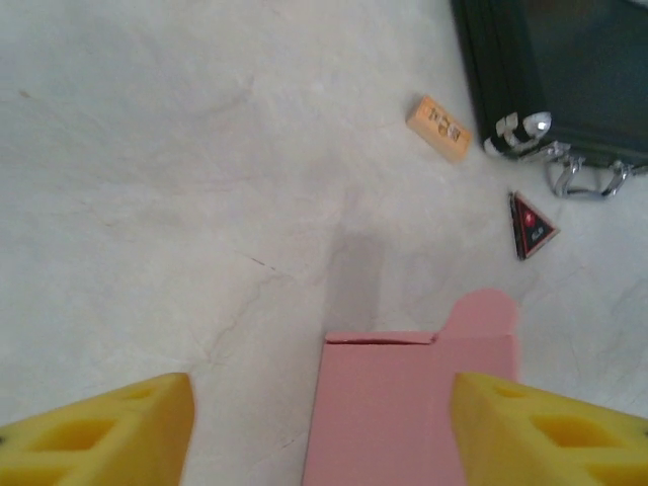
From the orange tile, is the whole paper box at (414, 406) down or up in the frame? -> down
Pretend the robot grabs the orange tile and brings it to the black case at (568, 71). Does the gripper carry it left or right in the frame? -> right
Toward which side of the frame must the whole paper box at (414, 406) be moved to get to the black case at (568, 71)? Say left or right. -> right
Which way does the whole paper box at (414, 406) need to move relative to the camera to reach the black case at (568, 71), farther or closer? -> farther
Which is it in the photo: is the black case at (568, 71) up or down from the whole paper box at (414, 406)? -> up
